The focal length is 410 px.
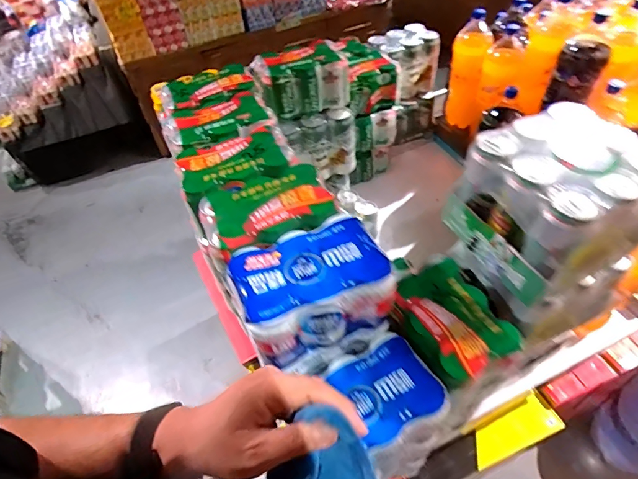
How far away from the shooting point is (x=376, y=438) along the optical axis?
18.99 inches

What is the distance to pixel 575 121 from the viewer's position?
59.6 cm

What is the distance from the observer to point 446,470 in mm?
1021

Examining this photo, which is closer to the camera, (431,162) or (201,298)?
(431,162)

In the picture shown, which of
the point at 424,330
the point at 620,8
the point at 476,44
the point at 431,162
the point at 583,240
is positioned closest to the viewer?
the point at 583,240

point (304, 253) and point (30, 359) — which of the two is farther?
point (30, 359)

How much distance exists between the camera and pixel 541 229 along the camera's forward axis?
51.3 cm

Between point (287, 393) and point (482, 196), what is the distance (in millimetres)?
410

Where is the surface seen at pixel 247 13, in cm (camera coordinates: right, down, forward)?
(-45.2, -141.5, 254.1)

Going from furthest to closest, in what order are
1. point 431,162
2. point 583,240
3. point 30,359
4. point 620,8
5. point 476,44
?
point 30,359 > point 431,162 > point 476,44 > point 620,8 > point 583,240

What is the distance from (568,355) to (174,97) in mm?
1019

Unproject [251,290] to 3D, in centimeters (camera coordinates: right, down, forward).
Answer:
(-8.2, 6.1, 49.1)

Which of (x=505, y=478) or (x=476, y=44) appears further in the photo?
(x=505, y=478)

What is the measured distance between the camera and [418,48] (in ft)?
4.001

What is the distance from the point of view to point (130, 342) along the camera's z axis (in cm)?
207.6

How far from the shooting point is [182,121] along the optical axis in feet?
2.551

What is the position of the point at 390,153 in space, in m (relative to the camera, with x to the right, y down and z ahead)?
(0.250, -0.298, 1.407)

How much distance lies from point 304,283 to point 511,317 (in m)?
0.374

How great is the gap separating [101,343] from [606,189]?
7.311 ft

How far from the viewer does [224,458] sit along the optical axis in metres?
0.327

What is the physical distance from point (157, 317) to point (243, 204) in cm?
172.8

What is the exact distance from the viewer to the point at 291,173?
64.1 cm

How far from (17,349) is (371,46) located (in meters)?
2.134
